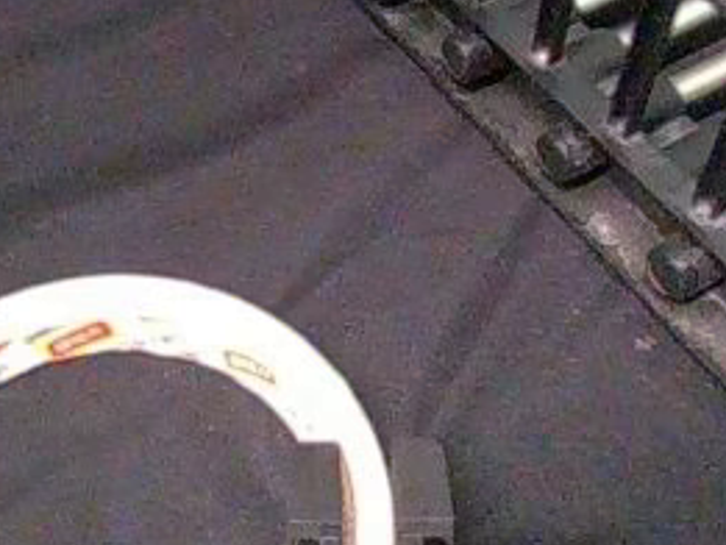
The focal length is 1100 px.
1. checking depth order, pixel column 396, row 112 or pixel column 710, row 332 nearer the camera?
pixel column 710, row 332
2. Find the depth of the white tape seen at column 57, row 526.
7.1 inches
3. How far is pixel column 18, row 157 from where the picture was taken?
8.9 inches
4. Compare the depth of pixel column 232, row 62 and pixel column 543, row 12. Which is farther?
pixel column 232, row 62
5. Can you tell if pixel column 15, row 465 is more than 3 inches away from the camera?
yes
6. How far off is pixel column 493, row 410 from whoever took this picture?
7.7 inches
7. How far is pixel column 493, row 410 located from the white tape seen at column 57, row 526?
3.0 inches
